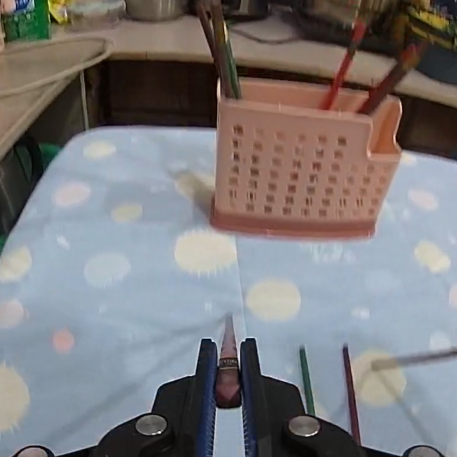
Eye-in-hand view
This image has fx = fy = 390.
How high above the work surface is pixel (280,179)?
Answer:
Approx. 7 centimetres.
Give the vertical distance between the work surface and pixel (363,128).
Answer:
Approx. 13 centimetres.
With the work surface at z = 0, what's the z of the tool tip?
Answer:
Approx. 16 centimetres.
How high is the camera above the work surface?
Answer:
Approx. 28 centimetres.
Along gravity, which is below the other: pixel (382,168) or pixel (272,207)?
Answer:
Pixel (272,207).
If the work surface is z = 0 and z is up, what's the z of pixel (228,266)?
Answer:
Approx. 0 centimetres.
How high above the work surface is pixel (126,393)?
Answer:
Approx. 0 centimetres.
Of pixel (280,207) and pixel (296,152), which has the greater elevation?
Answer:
Pixel (296,152).
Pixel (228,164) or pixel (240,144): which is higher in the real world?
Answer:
Pixel (240,144).
